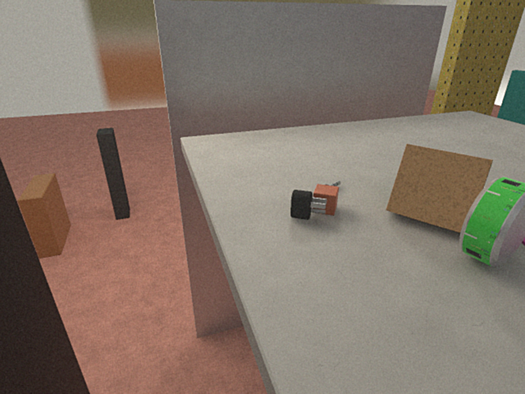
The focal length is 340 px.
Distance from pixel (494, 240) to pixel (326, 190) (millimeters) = 183
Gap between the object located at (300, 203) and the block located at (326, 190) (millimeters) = 4
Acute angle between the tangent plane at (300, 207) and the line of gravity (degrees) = 0
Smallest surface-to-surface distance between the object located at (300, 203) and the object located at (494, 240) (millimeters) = 140
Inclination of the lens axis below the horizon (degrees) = 27
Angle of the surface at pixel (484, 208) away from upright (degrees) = 34
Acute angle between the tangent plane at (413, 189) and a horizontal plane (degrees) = 65
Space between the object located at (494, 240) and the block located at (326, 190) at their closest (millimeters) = 137
